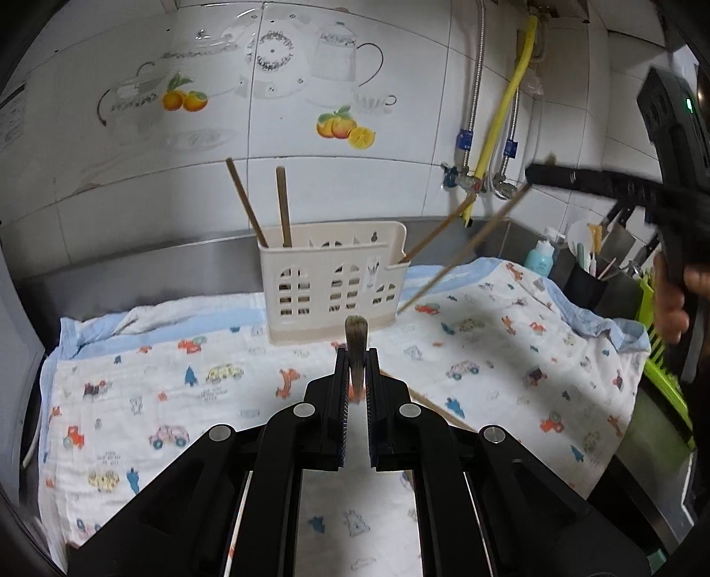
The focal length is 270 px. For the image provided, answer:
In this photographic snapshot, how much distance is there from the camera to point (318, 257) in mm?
297

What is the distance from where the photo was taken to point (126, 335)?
0.988 ft

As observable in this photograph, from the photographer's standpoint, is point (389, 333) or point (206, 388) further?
point (389, 333)

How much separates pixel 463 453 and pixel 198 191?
40.8 cm

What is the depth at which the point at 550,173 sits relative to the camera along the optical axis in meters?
0.15

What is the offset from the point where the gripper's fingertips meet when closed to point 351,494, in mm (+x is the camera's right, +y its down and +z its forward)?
(-6, 158, 70)

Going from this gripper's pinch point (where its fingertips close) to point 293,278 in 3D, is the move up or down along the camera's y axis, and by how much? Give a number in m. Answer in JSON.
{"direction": "up", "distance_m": 0.044}

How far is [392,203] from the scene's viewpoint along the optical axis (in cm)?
48.7

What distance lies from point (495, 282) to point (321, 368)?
447 mm

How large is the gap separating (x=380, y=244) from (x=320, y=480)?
0.26 metres

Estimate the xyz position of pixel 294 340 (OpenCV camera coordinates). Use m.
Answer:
(-0.086, 0.072, 0.358)

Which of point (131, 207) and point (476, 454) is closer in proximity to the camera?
point (476, 454)

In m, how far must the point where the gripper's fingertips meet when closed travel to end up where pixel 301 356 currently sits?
0.23

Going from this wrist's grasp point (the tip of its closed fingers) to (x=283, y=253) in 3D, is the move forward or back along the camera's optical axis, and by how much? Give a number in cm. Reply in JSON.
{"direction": "forward", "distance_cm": 15.2}

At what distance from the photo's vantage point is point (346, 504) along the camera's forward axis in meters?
0.19

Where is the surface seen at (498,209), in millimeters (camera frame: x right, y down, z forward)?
(369, -204, 634)

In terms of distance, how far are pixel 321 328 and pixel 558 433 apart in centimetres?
36.2

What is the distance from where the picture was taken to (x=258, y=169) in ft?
1.15

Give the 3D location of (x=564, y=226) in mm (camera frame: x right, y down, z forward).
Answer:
(511, -150, 523)

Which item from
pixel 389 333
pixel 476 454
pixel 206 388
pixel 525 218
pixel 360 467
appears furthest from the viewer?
pixel 525 218

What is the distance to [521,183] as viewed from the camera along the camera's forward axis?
610 mm

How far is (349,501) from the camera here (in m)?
0.19

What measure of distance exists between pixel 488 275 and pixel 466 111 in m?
0.37

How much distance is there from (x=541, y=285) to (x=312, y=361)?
0.52m

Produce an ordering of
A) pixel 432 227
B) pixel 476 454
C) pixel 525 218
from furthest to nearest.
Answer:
pixel 525 218, pixel 432 227, pixel 476 454

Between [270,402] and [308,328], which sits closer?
[270,402]

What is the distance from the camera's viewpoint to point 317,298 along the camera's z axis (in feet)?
1.09
